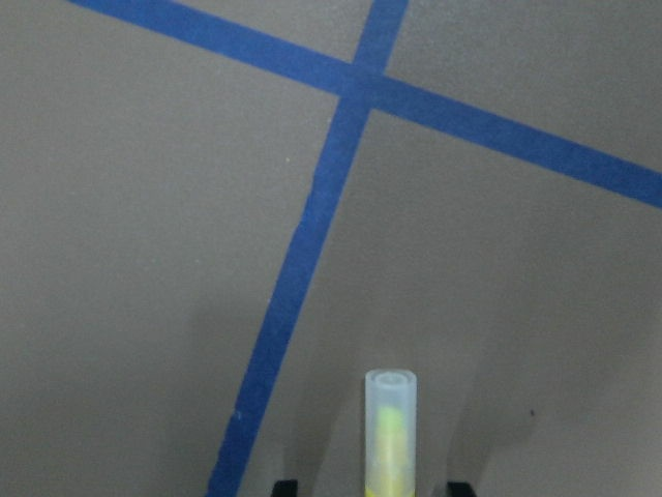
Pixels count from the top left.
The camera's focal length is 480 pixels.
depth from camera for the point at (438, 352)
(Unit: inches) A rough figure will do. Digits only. 6
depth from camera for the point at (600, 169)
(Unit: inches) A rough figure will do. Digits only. 6
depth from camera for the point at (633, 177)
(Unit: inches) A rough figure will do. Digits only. 6
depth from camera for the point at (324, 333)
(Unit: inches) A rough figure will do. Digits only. 6
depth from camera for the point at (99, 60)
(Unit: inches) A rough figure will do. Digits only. 6
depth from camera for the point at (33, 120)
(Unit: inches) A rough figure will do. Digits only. 6
